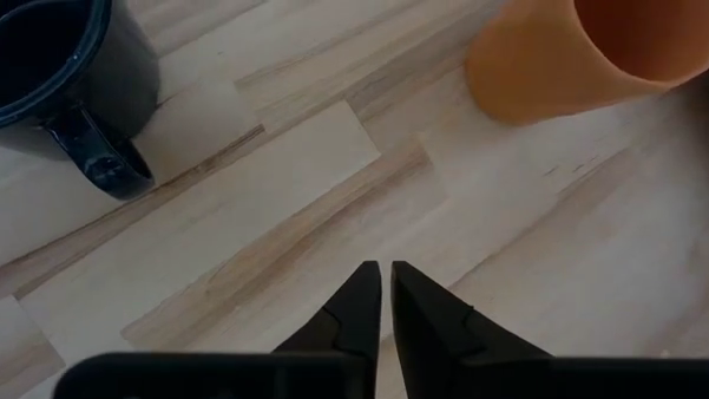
Assuming grippers parked at each side edge of the image and the closer one picks things up, will the left gripper pick up the black mug at [67, 78]?
Yes

If the picture were rotated 90 degrees to the right, would the orange mug at [570, 54] sit above or below the handle at [102, 151]?
Below

Sweeping the gripper from the image's right edge toward its left edge, which object does it meet first, the black mug at [67, 78] or the orange mug at [570, 54]?
The orange mug

As the camera sees it, are both 'the gripper isn't left of the handle at [102, 151]' and 'the handle at [102, 151] isn't right of the gripper' true?
Yes

